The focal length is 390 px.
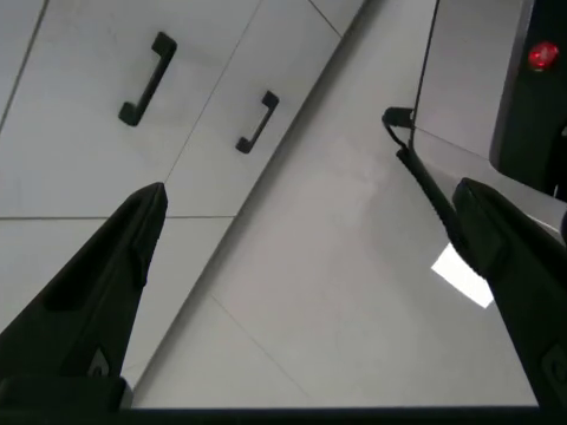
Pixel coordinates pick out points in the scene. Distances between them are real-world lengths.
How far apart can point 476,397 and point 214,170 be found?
0.596 metres

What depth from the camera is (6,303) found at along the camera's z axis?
44.2cm

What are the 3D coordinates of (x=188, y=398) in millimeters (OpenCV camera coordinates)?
(-225, 440, 908)

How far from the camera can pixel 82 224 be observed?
455mm

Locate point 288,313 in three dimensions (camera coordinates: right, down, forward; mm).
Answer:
(11, 210, 800)

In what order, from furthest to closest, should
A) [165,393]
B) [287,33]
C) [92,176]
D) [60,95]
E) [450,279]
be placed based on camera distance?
[165,393] → [450,279] → [287,33] → [92,176] → [60,95]

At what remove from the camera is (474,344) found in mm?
673

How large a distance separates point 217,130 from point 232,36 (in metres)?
0.123

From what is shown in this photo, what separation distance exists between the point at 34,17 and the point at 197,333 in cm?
71.4

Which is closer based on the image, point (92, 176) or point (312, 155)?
point (92, 176)

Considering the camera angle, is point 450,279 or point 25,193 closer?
point 25,193

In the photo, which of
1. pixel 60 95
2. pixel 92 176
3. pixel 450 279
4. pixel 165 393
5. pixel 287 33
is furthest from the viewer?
pixel 165 393

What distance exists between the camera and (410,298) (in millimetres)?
707

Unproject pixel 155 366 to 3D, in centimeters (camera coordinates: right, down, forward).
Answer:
(-27.3, 32.9, 82.0)

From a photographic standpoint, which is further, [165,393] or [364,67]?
[165,393]

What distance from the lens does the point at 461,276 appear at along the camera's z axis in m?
0.677

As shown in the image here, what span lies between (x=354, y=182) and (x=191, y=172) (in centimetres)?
33.6

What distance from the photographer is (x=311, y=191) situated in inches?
30.74

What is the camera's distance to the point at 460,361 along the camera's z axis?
680mm

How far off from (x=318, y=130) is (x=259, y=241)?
260mm

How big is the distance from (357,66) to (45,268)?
611 millimetres

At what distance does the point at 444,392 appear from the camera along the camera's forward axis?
68.9 cm

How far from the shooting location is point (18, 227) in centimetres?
40.3
